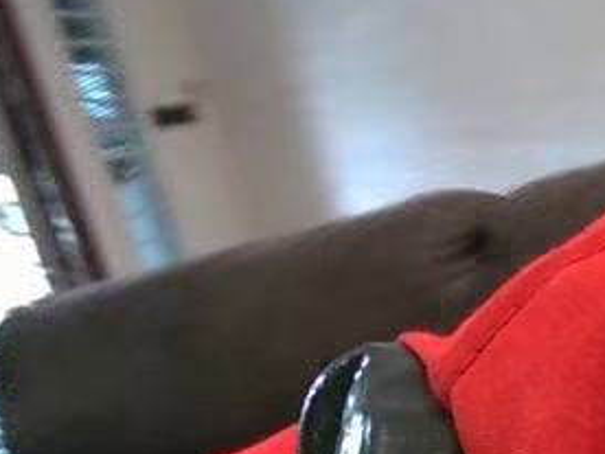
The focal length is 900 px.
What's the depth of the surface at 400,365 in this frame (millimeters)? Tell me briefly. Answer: Relative to the camera, the surface at 400,365 sits at a depth of 85 mm.
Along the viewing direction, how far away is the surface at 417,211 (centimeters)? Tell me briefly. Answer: The surface at 417,211 appears at a camera distance of 83.5 cm.
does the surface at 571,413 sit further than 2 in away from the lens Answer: Yes.
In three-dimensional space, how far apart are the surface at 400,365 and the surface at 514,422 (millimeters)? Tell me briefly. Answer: The distance separating the surface at 400,365 and the surface at 514,422 is roughly 21 mm.
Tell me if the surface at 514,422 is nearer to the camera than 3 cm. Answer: No.
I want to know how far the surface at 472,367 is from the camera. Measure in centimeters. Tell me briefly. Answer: Relative to the camera, the surface at 472,367 sits at a depth of 7.5 cm.
